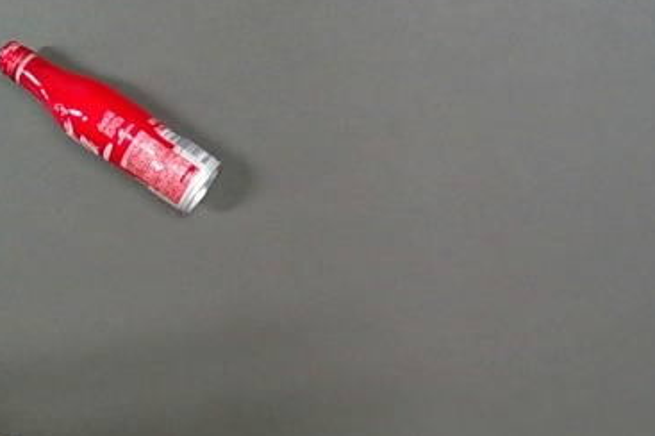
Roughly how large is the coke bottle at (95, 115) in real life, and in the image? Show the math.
Real span ≈ 19.7 cm
Endpoints: (1, 52), (206, 189)
Span in pixels = √((206 − 1)² + (189 − 52)²) = 247 px
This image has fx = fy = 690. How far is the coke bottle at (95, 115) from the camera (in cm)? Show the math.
Distance from the camera = focal length × real span / span in pixels = 690 × 19.7 / 247 = 55.0 cm
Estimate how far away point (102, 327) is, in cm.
62.9
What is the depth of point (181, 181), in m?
0.55
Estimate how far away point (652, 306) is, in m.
0.64
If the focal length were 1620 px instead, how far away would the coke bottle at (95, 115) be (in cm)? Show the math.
Distance from the camera = focal length × real span / span in pixels = 1620 × 19.7 / 247 = 129.2 cm
